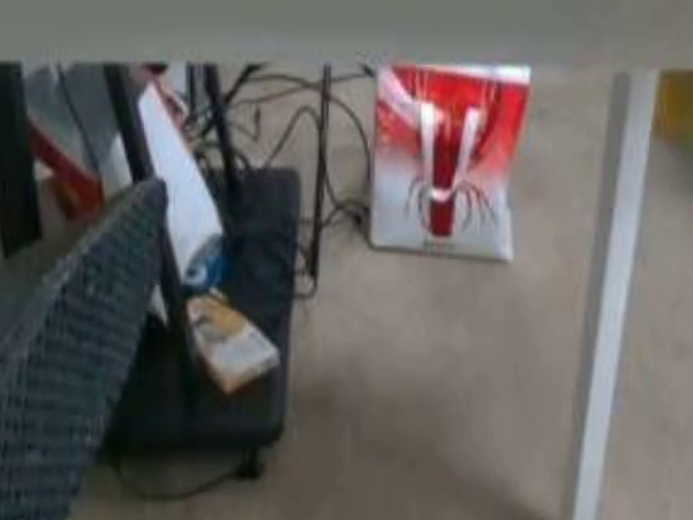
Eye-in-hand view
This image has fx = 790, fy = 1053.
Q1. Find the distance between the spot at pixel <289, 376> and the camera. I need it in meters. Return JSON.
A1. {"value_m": 1.292}

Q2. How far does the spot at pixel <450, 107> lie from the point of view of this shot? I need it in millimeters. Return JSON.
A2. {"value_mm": 1449}

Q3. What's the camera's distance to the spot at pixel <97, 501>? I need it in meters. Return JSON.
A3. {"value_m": 1.100}

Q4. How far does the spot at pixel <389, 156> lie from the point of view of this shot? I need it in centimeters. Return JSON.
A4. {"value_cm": 151.6}

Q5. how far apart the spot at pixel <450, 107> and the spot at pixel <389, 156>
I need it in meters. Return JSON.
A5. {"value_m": 0.145}

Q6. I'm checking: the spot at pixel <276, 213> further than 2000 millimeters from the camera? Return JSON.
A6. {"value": false}

